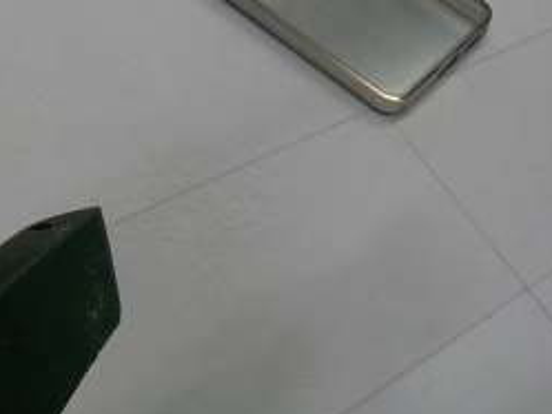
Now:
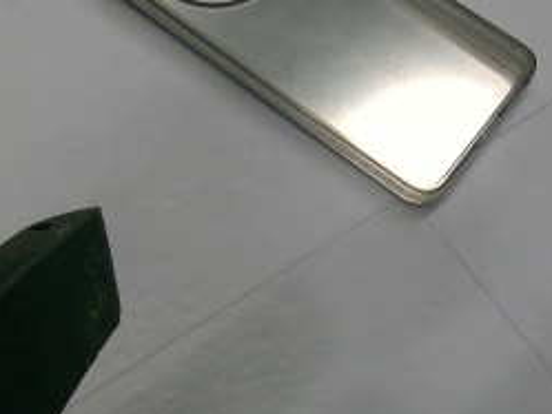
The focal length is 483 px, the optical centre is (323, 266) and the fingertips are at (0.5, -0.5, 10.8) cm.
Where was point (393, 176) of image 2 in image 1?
[366, 80]
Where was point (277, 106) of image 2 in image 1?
[269, 25]
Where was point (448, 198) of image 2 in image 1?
[413, 112]
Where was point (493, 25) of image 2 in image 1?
out of view
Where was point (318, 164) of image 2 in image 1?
[302, 72]
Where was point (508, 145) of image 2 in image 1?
[467, 78]
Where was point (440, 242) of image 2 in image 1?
[403, 142]
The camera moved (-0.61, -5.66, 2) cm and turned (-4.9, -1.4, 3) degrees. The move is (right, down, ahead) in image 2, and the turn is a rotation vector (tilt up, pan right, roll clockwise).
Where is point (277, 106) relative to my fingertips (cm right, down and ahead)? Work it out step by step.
Same point in image 1: (269, 25)
Lens distortion: small
Without the rotation = (269, 25) rotated by (4.9, 1.4, -3) degrees = (264, -25)
Shift in y = -25 - 106 = -131 px
Pixels from centre = -25 - 266 = -291 px
Depth = (focal length * move down - pixels from centre * move ahead) / shift = (483 * (-5.66) - (-291) * 2) / (-131) = (-2733.78 - (-582)) / (-131) = -2151.78 / (-131) = 16.4 cm
Right of the camera = (x - centre x) * depth / focal length = (277 - 323) * 16.4 / 483 = -1.6 cm
Down from the camera = (y - centre y) * depth / focal length = (106 - 266) * 16.4 / 483 = -5.4 cm
From the fingertips = (right, down, depth) - fingertips = (-1.6, -5.4, 16.4) - (0.5, -0.5, 10.8) = (-2.1, -4.9, 5.6) cm
Is that point where the fingertips would close? no
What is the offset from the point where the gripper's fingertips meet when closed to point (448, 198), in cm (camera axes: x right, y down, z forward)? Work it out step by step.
Same point in image 1: (413, 112)
Lens distortion: small
Without the rotation = (413, 112) rotated by (4.9, 1.4, -3) degrees = (419, 59)
Shift in y = 59 - 198 = -139 px
Pixels from centre = 59 - 266 = -207 px
Depth = (focal length * move down - pixels from centre * move ahead) / shift = (483 * (-5.66) - (-207) * 2) / (-139) = (-2733.78 - (-414)) / (-139) = -2319.78 / (-139) = 16.7 cm
Right of the camera = (x - centre x) * depth / focal length = (448 - 323) * 16.7 / 483 = 4.3 cm
Down from the camera = (y - centre y) * depth / focal length = (198 - 266) * 16.7 / 483 = -2.4 cm
From the fingertips = (right, down, depth) - fingertips = (4.3, -2.4, 16.7) - (0.5, -0.5, 10.8) = (3.8, -1.9, 5.9) cm
Is that point where the fingertips would close? no
